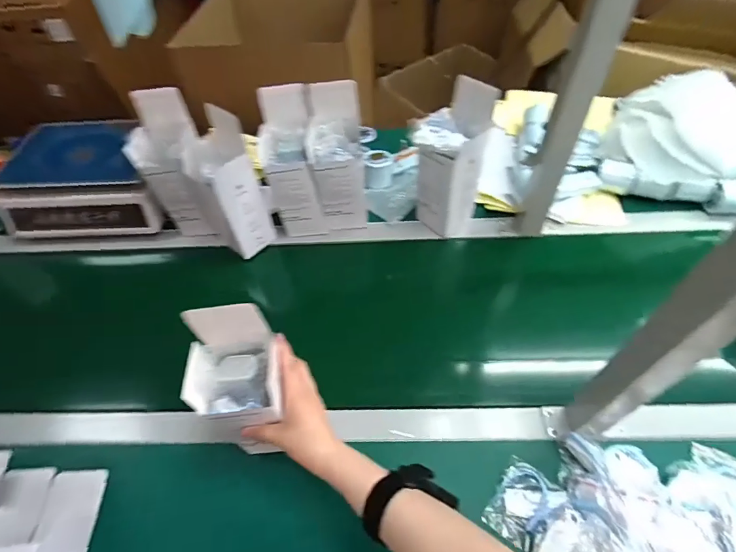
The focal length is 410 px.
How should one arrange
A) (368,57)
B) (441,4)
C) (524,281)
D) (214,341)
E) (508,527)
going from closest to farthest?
(214,341) → (508,527) → (524,281) → (368,57) → (441,4)

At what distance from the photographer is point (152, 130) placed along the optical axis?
648mm

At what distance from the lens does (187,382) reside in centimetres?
40.8

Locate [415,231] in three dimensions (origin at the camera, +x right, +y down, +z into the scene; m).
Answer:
(0.088, -0.082, 0.759)

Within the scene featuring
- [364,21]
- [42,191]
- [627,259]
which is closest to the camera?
[42,191]

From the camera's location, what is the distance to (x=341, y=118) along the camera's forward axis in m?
0.631

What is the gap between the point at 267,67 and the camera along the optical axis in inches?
47.34

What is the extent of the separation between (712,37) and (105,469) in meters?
1.821

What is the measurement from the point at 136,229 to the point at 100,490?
0.442 meters

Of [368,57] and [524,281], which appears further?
[368,57]

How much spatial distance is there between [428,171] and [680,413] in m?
0.639

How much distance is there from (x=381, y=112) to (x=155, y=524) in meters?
1.349

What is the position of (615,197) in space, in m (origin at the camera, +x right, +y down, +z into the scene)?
(0.461, -0.146, 0.772)

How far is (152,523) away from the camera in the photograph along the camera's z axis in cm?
56.6

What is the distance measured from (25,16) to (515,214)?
5.431 feet

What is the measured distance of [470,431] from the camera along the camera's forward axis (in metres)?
1.158

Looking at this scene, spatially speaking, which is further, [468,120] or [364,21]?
[364,21]

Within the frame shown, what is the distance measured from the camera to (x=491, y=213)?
30.06 inches

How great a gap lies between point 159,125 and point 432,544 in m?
0.668

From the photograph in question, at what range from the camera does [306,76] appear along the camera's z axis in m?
1.225

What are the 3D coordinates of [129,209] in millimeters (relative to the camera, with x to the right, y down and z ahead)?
(-423, -118, 735)

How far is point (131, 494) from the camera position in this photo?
1.817 feet

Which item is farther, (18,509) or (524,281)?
(524,281)
